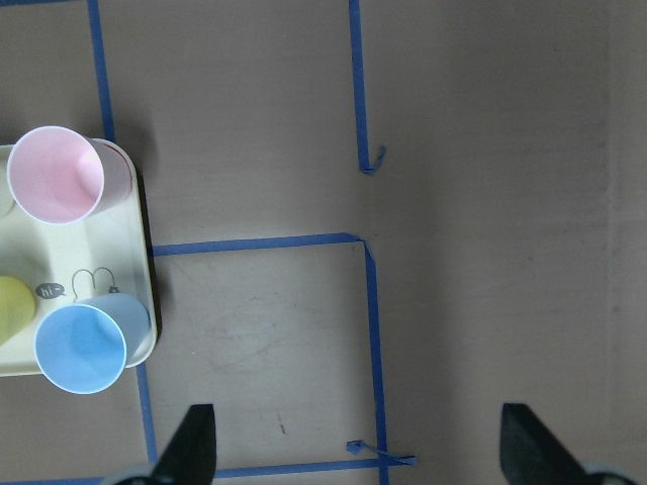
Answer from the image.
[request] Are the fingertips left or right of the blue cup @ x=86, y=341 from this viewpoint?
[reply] Right.
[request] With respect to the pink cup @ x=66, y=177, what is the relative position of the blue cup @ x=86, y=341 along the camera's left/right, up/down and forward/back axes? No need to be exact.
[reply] Right 1 centimetre, down 15 centimetres, forward 1 centimetre.
